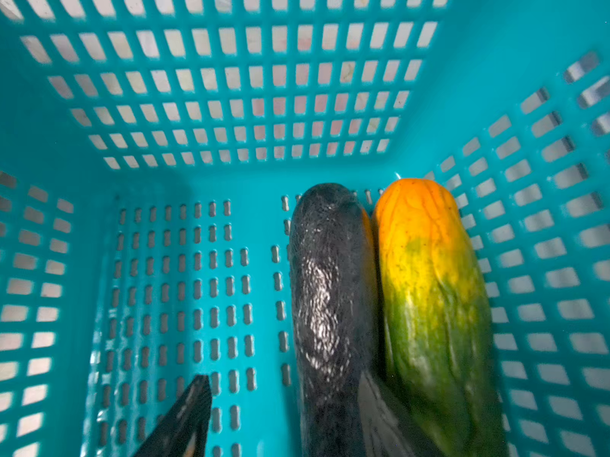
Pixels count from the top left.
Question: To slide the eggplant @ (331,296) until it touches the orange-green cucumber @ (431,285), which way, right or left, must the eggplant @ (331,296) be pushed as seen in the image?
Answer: right

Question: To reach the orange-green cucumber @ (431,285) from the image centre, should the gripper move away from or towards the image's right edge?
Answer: towards

